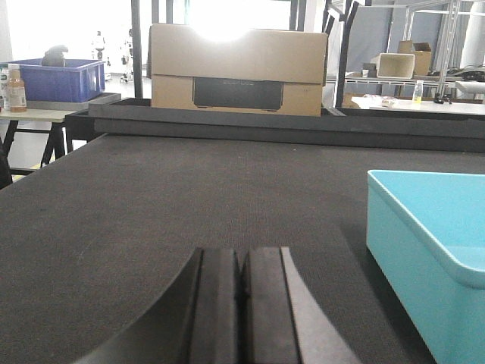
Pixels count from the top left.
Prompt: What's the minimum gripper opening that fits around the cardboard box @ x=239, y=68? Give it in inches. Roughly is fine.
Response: 8 in

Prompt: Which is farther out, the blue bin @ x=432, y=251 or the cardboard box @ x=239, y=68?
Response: the cardboard box

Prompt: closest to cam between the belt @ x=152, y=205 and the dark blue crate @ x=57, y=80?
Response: the belt

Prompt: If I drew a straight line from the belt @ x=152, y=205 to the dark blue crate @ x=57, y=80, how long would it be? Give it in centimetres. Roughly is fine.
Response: 104 cm

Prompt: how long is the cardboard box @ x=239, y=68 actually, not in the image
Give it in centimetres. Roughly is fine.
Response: 46 cm

